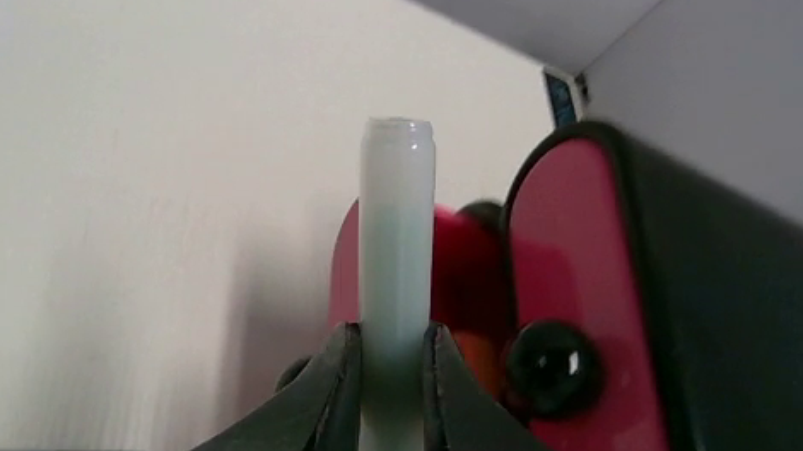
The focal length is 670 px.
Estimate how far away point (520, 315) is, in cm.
23.9
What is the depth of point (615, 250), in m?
0.21
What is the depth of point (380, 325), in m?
0.13
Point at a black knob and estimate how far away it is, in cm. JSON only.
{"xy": [554, 364], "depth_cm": 19.3}
